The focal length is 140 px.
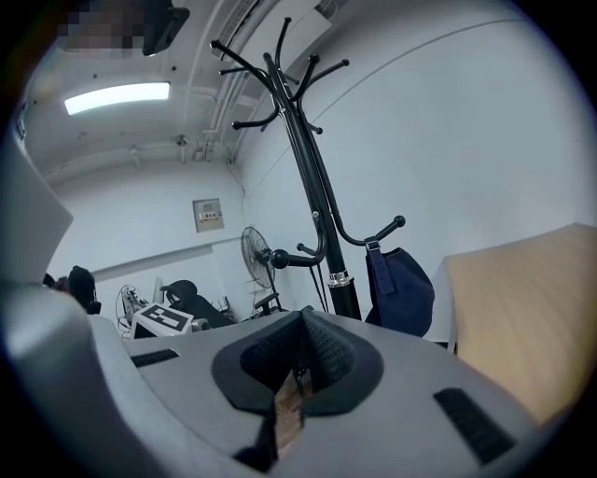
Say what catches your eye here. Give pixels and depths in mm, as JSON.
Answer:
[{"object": "floor fan", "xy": [254, 249], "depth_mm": 1955}, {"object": "coat stand", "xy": [312, 205], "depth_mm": 272}]

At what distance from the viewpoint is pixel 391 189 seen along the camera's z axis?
91.8 centimetres

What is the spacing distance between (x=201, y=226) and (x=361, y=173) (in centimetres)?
252.6

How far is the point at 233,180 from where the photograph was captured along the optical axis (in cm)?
269.7

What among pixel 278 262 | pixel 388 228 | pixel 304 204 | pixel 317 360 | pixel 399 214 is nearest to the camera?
pixel 317 360

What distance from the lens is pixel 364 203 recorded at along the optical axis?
108.9 centimetres

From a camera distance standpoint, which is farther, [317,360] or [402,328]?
[402,328]

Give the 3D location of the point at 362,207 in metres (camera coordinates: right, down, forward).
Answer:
(0.529, -0.254, 1.106)

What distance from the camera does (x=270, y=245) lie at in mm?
2256

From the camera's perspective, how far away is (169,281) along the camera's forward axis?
5.801ft

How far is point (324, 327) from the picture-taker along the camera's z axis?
7.7cm

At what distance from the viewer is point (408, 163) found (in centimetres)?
79.2

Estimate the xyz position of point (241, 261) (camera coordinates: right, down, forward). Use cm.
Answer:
(-108.0, 44.2, 252.8)

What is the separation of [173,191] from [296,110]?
2.818 meters

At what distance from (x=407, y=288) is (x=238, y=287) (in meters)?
2.678

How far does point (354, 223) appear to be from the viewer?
1.176 meters

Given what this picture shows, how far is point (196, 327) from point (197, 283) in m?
2.556

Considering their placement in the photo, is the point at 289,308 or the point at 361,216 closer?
the point at 361,216
